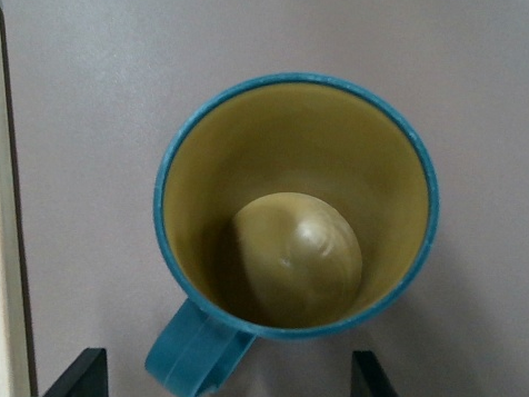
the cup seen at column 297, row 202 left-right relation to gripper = Right.
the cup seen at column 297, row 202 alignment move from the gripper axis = 0.030 meters right / 0.054 meters up.
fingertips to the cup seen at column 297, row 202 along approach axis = 0.064 meters.
